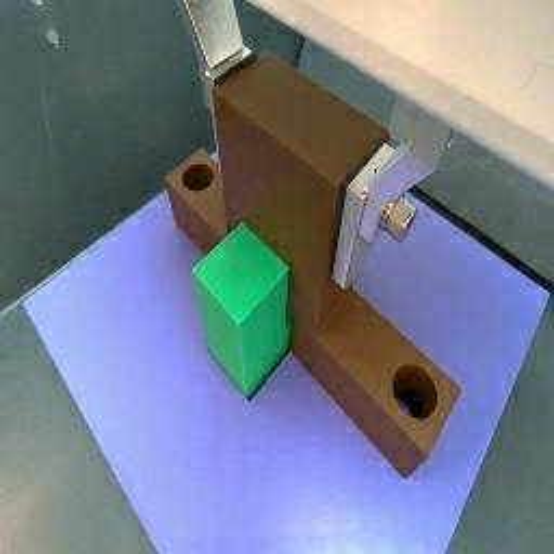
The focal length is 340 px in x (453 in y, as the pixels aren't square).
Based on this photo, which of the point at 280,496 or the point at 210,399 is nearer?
the point at 280,496

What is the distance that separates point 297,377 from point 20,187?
227 millimetres

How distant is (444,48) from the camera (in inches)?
2.56

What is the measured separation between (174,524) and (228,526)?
0.02m

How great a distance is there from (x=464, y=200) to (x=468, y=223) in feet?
0.06

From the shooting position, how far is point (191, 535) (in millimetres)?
145

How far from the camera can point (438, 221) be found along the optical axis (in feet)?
0.77

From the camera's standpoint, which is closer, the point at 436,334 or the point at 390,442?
the point at 390,442

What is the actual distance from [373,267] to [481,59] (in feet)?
0.52

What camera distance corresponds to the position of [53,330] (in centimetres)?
19.1

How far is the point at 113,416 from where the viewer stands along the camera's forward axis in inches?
6.65

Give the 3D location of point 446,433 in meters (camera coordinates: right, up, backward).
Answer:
(0.088, -0.059, -0.168)

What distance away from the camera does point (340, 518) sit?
150mm

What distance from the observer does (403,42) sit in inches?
2.74

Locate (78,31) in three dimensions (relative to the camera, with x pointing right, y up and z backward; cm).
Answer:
(-13.9, 13.4, -24.3)

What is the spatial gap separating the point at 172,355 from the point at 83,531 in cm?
9.4

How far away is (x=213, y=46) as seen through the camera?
128 mm

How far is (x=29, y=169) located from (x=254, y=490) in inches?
9.23

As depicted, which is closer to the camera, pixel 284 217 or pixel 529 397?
pixel 284 217

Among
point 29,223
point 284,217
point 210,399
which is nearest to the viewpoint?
point 284,217

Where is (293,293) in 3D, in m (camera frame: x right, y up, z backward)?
(0.010, -0.006, -0.154)

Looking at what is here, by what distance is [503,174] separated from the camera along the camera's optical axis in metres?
0.29

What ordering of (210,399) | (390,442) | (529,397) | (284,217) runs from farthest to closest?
(529,397)
(210,399)
(390,442)
(284,217)
